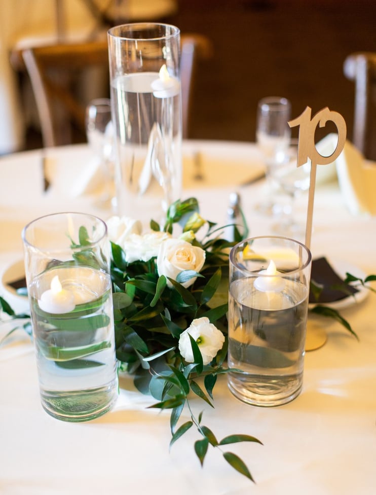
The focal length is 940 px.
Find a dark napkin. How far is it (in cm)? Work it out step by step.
Location: (328, 282)
Edge pixels: (312, 260), (340, 299)
Apparent size = √((340 - 312)² + (299 - 260)²) = 48 px
Real size ≈ 7.0 cm
Distance from the camera = focal length · real size / apparent size = 940 · 7.0 / 48 = 137.1 cm
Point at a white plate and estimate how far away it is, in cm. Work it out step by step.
Location: (342, 274)
Edge pixels: (345, 307), (348, 262)
Apparent size = √((348 - 345)² + (307 - 262)²) = 45 px
Real size ≈ 6.7 cm
Distance from the camera = focal length · real size / apparent size = 940 · 6.7 / 45 = 140.0 cm
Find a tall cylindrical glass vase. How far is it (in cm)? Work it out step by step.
Location: (72, 314)
Edge pixels: (63, 214), (80, 421)
Apparent size = √((80 - 63)² + (421 - 214)²) = 208 px
Real size ≈ 24.6 cm
Distance from the camera = focal length · real size / apparent size = 940 · 24.6 / 208 = 111.2 cm
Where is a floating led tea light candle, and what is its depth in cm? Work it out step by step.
Location: (57, 298)
Edge pixels: (43, 292), (74, 308)
Apparent size = √((74 - 43)² + (308 - 292)²) = 35 px
Real size ≈ 3.9 cm
Distance from the camera = focal length · real size / apparent size = 940 · 3.9 / 35 = 104.7 cm
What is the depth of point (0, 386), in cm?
121.3
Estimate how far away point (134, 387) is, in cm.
120.6
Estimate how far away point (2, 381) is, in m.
1.222
